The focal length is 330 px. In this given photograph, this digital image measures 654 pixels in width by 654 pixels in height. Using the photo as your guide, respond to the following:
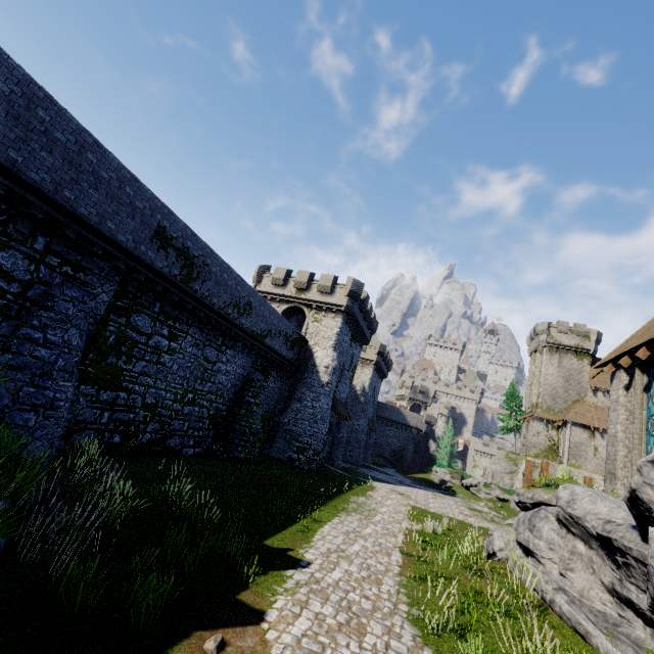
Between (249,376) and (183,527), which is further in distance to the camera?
(249,376)

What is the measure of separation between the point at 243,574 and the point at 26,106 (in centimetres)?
1347

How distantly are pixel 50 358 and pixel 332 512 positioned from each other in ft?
41.1

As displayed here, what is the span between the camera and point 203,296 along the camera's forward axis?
1661 cm

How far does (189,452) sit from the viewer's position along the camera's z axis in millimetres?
18578

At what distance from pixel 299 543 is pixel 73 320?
1041 cm

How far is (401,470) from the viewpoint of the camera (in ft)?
178

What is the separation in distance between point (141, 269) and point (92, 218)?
2.55 m

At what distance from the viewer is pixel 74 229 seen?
10.7 meters

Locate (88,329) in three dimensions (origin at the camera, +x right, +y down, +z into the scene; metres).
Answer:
(-8.84, 0.09, 12.11)

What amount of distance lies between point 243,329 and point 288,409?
10.5m

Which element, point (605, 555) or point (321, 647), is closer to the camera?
point (321, 647)

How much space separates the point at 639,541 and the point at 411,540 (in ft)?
25.1

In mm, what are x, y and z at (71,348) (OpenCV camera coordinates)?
(-8397, 721, 10727)

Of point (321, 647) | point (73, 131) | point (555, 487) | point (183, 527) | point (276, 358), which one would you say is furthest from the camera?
point (276, 358)

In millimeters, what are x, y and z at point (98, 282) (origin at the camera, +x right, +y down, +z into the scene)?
(-8474, -1649, 12133)

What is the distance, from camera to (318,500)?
53.8 ft

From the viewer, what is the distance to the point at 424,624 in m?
7.62

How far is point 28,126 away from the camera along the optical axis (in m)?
9.08

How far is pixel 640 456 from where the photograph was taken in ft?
40.6

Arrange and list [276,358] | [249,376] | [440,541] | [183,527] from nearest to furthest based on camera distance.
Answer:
[183,527] → [440,541] → [249,376] → [276,358]

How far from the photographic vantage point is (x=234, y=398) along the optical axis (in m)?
21.7

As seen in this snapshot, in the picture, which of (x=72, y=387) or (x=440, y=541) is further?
(x=440, y=541)
